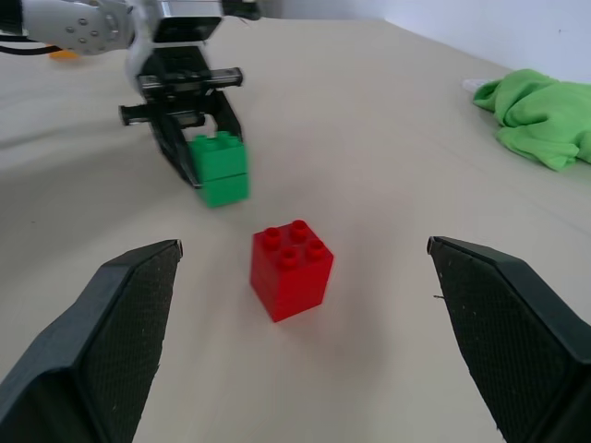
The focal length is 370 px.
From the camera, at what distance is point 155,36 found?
0.257 meters

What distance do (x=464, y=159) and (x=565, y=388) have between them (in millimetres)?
350

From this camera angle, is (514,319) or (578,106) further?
(578,106)

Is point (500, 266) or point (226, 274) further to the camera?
point (226, 274)

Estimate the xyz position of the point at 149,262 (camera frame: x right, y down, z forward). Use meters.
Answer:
(-0.031, 0.009, 0.081)

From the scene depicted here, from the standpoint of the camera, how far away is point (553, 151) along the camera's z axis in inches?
14.41

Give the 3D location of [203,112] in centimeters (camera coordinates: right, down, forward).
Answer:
(-7.1, -9.0, 30.1)

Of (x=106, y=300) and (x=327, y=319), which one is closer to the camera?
(x=106, y=300)

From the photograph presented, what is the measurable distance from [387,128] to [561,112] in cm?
17.6

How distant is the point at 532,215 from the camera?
0.298m

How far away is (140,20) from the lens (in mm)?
266

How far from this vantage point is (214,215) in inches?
10.04

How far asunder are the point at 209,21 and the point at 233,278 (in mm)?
176

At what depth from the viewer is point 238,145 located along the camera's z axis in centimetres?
24.3

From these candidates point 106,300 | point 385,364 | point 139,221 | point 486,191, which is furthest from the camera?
point 486,191

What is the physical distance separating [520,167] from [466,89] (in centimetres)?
23.1

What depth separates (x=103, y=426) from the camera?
2.37 inches

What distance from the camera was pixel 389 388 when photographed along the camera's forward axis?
0.171 metres

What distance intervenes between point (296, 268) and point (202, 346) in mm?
61

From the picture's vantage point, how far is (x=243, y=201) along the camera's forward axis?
0.888ft

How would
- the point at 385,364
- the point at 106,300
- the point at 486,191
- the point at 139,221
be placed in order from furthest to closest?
the point at 486,191 → the point at 139,221 → the point at 385,364 → the point at 106,300

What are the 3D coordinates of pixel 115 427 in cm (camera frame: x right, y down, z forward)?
(-3.1, 3.7, 6.4)

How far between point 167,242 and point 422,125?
39.4 centimetres
